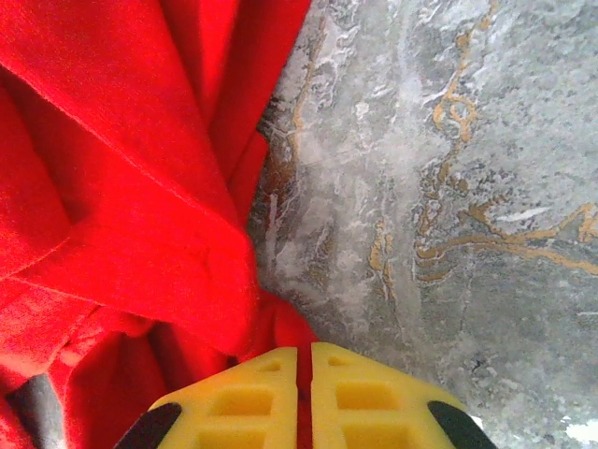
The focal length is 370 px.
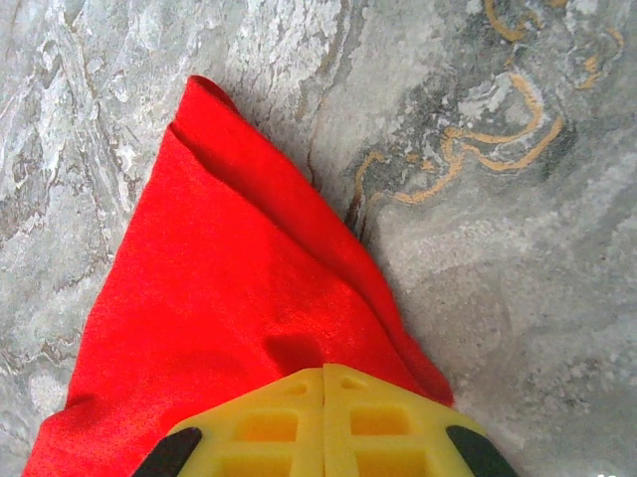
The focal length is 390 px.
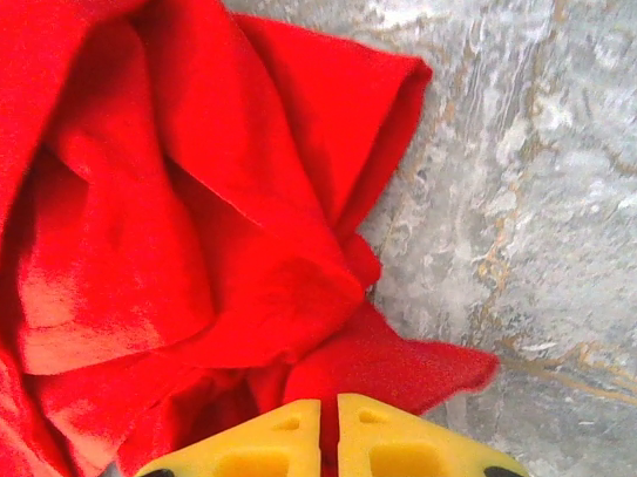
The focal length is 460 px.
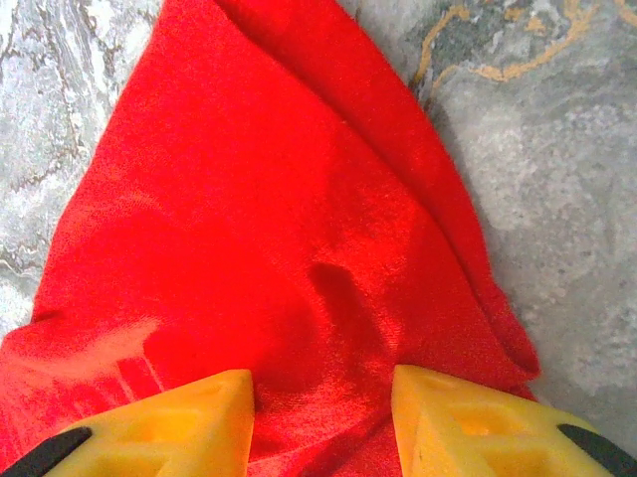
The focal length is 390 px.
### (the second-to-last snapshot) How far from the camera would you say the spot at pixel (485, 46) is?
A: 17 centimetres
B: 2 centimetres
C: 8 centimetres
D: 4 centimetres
A

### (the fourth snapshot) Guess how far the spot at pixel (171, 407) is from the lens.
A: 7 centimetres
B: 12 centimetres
A

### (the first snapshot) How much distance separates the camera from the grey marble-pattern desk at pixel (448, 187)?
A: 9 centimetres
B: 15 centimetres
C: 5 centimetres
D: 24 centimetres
A

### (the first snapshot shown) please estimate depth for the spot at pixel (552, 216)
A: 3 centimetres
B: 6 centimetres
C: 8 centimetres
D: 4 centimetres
C

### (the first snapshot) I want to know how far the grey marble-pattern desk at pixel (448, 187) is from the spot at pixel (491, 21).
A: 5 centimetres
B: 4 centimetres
B

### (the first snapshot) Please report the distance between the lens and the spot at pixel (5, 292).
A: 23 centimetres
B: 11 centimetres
B

